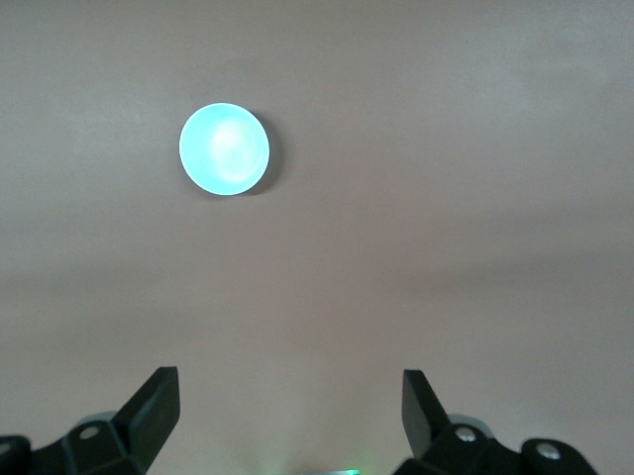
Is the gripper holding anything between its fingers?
No, it's holding nothing.
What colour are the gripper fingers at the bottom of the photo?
The gripper fingers are black.
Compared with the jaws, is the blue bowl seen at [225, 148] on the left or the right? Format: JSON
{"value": "left"}
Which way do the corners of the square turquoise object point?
It has no corners; it's round.
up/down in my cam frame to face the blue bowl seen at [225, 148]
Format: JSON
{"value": "up"}
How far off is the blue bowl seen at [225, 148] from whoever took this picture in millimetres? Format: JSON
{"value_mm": 544}
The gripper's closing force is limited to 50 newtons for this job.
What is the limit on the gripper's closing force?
The closing force is limited to 50 newtons.
